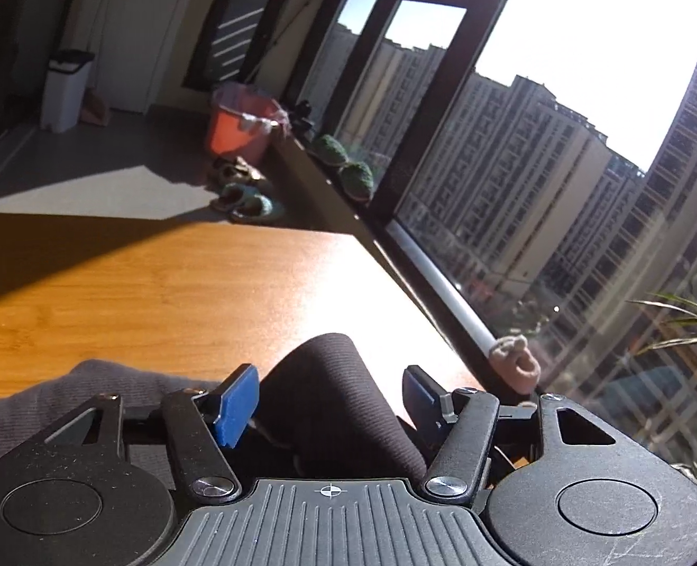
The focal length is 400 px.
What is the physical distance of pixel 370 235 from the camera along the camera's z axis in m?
1.361

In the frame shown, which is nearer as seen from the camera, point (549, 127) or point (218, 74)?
point (549, 127)

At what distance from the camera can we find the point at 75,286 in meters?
0.228

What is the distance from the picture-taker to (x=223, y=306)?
28.8 cm

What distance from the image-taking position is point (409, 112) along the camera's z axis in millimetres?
1481

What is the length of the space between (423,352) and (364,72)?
1716 mm

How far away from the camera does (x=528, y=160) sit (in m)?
1.054

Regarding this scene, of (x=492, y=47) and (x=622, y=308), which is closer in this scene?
(x=622, y=308)

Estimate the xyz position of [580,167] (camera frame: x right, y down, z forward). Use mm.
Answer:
(647, -315, 928)

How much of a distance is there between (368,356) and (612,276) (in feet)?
2.877

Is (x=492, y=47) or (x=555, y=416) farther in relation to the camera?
(x=492, y=47)

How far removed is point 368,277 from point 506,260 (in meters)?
0.830

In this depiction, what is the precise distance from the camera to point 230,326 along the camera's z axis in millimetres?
274

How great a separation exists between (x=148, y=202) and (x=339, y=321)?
4.150 ft

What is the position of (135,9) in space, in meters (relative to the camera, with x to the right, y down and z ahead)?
(-1.143, -1.494, 1.540)

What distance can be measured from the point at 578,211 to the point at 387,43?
122.0 centimetres

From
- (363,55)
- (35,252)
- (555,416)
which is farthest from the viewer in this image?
(363,55)

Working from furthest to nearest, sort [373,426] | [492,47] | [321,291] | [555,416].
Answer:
[492,47]
[321,291]
[373,426]
[555,416]

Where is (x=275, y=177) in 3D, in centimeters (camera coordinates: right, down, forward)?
(-35.1, -50.8, 184.7)

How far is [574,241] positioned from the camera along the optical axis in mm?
955

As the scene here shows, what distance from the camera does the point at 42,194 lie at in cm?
105.6

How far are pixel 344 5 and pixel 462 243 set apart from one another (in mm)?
1793

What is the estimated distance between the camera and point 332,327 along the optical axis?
325mm
